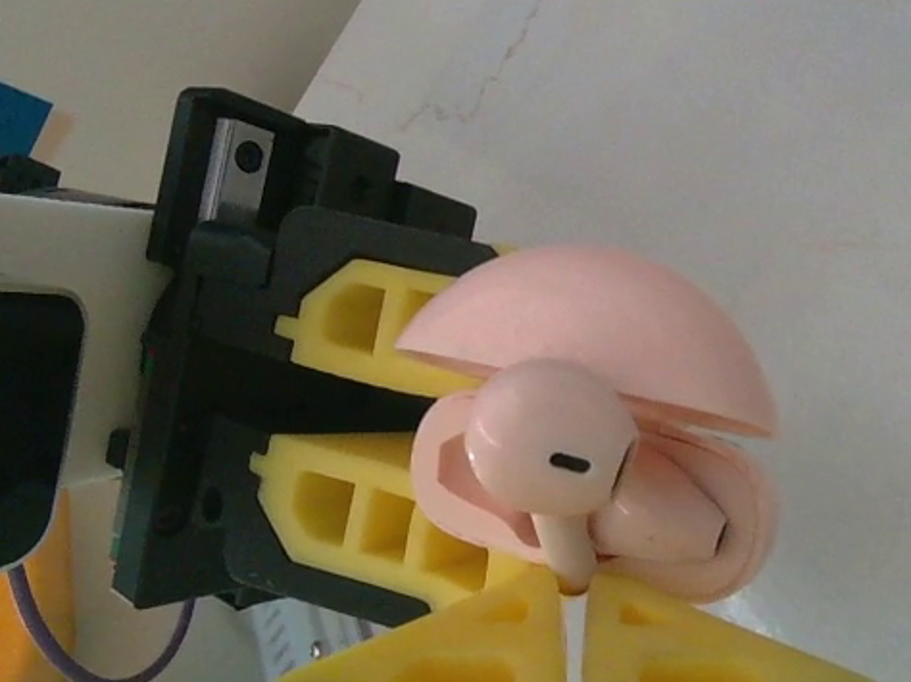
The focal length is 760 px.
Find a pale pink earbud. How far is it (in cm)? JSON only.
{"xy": [550, 437], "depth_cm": 7.8}
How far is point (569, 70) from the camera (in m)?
0.365
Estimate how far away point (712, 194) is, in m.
0.289
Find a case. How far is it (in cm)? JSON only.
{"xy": [748, 523], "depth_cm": 8.8}
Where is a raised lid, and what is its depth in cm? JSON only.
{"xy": [590, 331], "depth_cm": 7.9}
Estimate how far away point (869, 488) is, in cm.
22.4
